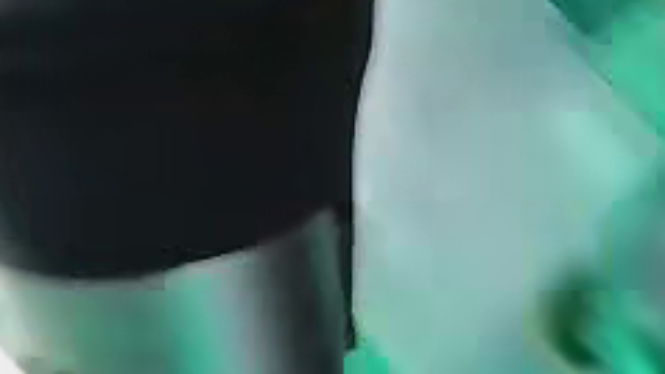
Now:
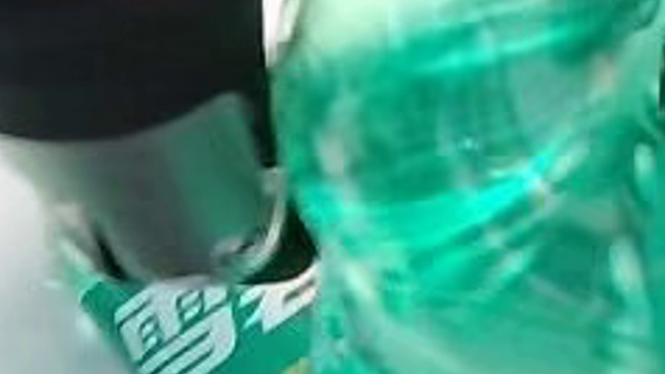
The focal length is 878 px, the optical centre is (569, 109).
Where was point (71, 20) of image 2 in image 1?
on the gripper
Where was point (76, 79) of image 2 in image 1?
on the gripper
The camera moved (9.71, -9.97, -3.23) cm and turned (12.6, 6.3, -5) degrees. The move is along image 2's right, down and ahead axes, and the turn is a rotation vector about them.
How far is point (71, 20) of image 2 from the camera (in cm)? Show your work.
In image 1: it moves with the camera, so can't triangulate
Estimated depth ≈ 6.9 cm
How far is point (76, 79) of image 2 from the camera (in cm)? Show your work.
In image 1: it moves with the camera, so can't triangulate
Estimated depth ≈ 7.6 cm
